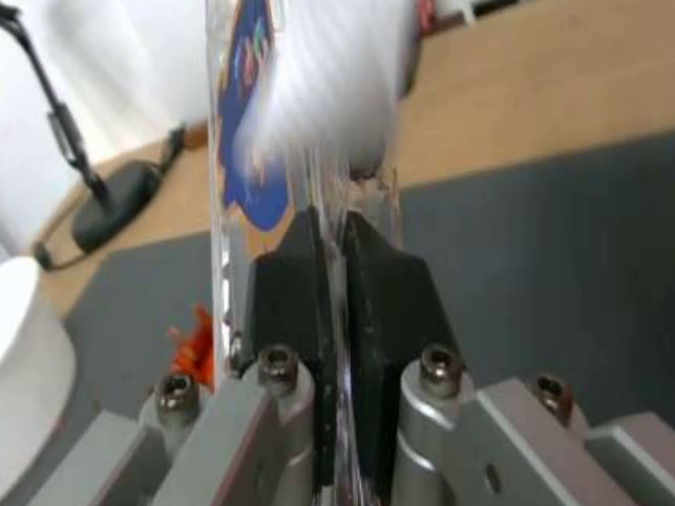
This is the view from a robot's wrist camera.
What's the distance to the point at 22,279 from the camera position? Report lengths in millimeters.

551mm

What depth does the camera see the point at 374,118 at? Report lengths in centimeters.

14.2cm

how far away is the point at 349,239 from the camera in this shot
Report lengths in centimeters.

12.8cm

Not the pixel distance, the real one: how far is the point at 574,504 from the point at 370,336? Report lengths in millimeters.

43mm

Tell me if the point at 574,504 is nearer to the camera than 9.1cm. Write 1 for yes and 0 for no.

1

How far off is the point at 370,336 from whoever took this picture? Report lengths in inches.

4.0in

